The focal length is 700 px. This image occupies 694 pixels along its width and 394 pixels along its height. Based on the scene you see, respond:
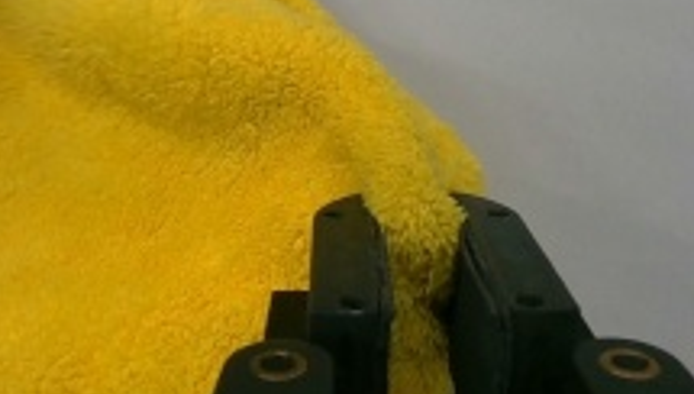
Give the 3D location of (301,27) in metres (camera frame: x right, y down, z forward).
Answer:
(-0.007, -0.028, 0.115)

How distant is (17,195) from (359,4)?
0.292ft

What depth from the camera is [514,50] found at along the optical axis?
153 mm

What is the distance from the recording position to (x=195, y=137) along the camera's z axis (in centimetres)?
13.1

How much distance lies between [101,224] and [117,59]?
1.27 inches

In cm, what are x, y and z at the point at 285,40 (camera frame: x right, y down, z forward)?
(-1.0, -2.5, 11.4)

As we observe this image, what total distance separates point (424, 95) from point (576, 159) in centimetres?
3.5

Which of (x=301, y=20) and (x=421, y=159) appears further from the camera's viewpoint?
(x=301, y=20)

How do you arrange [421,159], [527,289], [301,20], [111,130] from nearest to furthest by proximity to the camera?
1. [527,289]
2. [421,159]
3. [301,20]
4. [111,130]

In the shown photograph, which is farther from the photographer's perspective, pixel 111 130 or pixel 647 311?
pixel 111 130

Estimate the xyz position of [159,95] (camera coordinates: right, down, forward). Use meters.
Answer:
(-0.035, -0.019, 0.132)

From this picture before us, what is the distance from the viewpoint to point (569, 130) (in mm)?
140

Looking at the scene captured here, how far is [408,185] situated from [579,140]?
59 millimetres

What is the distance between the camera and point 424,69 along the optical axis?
15.6cm

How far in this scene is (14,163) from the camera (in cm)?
15.4

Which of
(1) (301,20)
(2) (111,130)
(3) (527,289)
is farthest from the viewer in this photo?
(2) (111,130)

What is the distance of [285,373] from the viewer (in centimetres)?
6.7

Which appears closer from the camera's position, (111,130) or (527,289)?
(527,289)

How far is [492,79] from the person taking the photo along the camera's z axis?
5.92 inches

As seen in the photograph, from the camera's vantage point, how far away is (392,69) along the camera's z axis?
0.158 m

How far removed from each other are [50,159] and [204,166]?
0.043 m

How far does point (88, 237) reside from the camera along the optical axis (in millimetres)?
136
